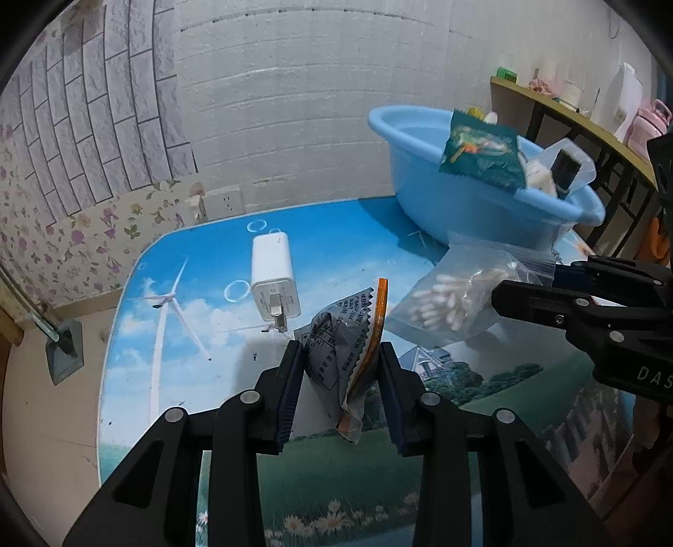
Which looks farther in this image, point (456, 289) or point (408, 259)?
point (408, 259)

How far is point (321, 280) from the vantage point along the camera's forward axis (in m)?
0.19

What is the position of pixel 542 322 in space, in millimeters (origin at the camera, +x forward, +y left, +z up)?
(89, -93, -19)

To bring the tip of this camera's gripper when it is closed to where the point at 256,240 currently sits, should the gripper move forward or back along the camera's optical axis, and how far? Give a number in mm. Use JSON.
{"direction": "forward", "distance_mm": 33}

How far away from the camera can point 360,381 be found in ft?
0.32

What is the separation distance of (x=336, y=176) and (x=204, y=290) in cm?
61.6

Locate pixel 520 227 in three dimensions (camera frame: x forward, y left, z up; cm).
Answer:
(14.5, -12.8, 3.8)

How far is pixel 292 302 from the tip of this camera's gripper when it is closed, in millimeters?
44

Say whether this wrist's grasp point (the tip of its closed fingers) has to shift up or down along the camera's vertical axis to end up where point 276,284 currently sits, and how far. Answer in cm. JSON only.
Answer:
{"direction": "up", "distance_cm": 3.3}

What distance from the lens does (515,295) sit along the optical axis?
103 millimetres

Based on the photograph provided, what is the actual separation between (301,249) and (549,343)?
0.22 m

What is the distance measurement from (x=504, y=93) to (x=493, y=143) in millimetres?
843

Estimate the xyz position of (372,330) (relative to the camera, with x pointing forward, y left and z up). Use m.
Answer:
(0.102, -0.014, -0.020)

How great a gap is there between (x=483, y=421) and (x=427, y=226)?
173 mm

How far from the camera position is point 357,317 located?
10.6cm

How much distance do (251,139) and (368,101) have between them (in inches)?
12.50

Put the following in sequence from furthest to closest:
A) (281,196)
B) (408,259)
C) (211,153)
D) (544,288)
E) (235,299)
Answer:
(281,196)
(211,153)
(408,259)
(235,299)
(544,288)

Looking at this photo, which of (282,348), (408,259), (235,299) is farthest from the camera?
(408,259)

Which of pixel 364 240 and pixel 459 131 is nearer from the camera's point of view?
pixel 459 131

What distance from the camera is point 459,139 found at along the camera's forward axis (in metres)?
0.12

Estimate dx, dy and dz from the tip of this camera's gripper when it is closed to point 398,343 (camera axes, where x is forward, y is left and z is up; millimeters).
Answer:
(26, -38, -4)

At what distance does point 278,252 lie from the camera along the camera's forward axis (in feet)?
0.51

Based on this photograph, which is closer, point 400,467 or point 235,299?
point 400,467

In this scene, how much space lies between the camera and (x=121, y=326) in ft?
0.51

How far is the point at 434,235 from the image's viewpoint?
21.0cm

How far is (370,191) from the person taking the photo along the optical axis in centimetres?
77.8

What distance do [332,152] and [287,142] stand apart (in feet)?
0.42
